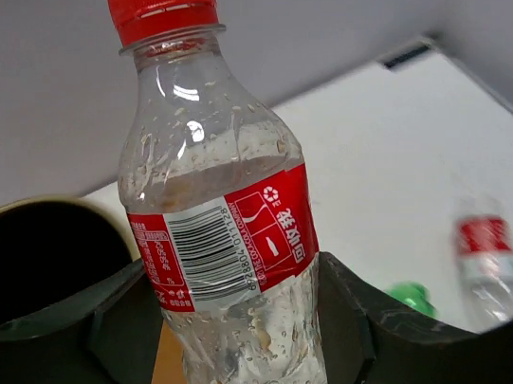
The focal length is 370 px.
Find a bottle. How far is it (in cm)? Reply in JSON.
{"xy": [212, 182], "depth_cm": 9.8}
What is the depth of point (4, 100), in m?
0.473
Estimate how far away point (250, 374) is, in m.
0.116
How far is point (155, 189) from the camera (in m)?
0.100
